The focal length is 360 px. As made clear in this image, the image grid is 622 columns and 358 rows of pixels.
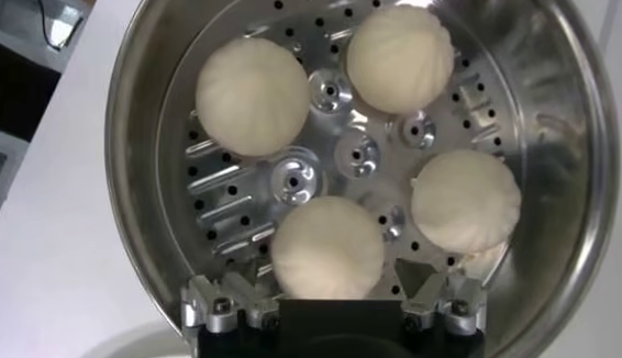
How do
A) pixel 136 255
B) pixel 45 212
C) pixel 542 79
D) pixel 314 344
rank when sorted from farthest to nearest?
pixel 45 212, pixel 542 79, pixel 136 255, pixel 314 344

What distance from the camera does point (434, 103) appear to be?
27.8cm

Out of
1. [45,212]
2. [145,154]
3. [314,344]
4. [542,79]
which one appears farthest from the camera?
[45,212]

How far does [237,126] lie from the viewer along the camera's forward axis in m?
0.223

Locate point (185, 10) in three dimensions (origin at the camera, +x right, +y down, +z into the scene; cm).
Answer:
(-7.5, -10.0, 21.2)

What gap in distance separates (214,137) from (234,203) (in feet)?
0.159

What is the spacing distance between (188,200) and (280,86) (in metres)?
0.100

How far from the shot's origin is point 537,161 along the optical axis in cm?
25.5

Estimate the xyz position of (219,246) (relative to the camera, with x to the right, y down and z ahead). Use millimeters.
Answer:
(-63, 47, 248)

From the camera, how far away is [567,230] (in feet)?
0.719

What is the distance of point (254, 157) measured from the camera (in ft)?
0.841

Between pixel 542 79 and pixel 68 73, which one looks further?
pixel 68 73

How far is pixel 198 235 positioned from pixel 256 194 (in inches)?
1.89

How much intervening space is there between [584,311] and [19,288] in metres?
0.636

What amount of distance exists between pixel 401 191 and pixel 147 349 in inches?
12.10

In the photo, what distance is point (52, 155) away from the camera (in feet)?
1.222

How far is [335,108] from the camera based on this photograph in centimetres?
26.4

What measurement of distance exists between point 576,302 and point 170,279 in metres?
0.244

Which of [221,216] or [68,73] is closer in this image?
[221,216]

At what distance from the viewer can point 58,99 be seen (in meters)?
0.379

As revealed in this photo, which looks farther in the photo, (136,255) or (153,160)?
(153,160)

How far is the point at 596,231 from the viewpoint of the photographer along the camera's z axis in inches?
8.29

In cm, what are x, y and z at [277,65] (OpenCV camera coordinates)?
(-2.1, -7.2, 22.7)
